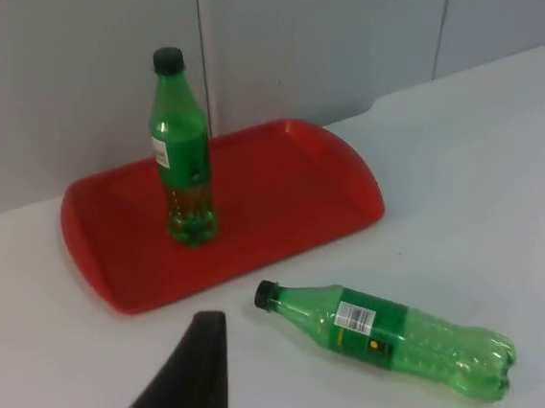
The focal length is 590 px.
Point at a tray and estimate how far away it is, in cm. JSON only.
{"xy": [295, 188], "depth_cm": 77.7}
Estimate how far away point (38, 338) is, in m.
0.608
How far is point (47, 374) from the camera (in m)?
0.574
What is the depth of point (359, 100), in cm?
94.4
